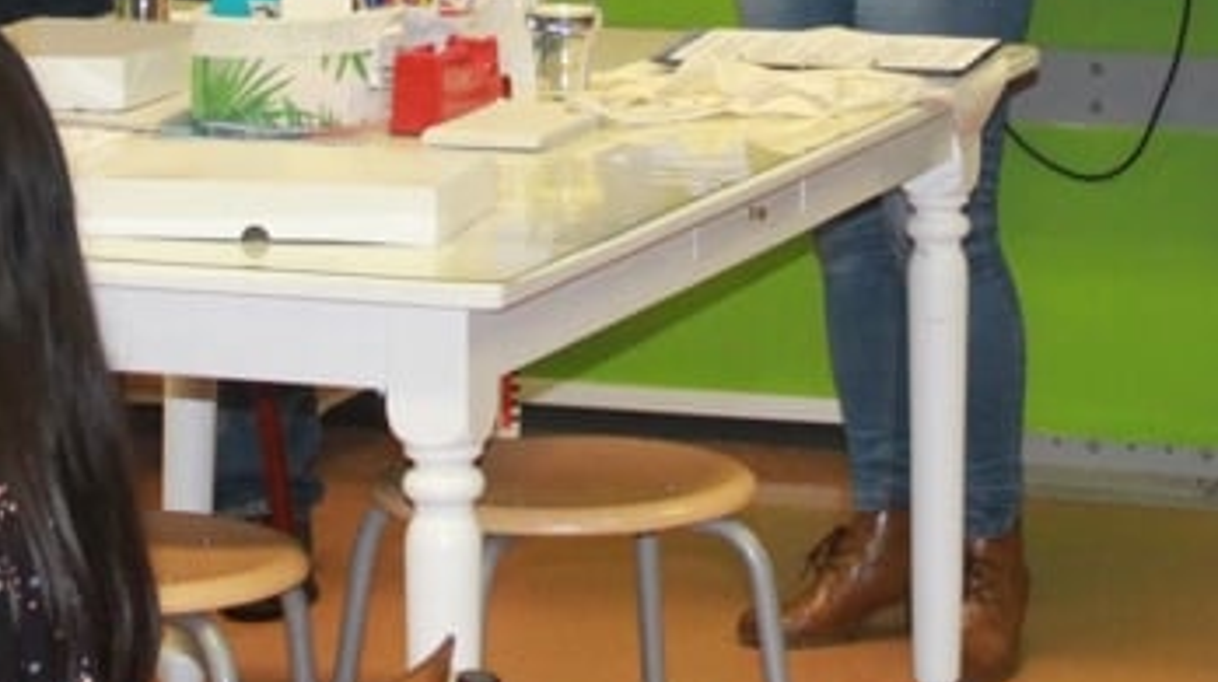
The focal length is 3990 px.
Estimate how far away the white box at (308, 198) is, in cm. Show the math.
Endpoints: (75, 187), (493, 198)
Physical size: about 31.1 cm
Apparent size = sqrt((493 - 75)^2 + (198 - 187)^2) = 418 px
Depth = focal length * physical size / apparent size = 3990 * 31.1 / 418 = 296.9 cm
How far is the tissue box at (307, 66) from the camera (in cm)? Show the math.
Endpoints: (187, 78), (392, 72)
Physical size: about 16.9 cm
Apparent size = sqrt((392 - 187)^2 + (78 - 72)^2) = 205 px
Depth = focal length * physical size / apparent size = 3990 * 16.9 / 205 = 328.9 cm
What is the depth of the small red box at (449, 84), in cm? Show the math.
Endpoints: (391, 84), (508, 84)
Physical size: about 10.0 cm
Apparent size = 508 - 391 = 117 px
Depth = focal length * physical size / apparent size = 3990 * 10.0 / 117 = 341.0 cm
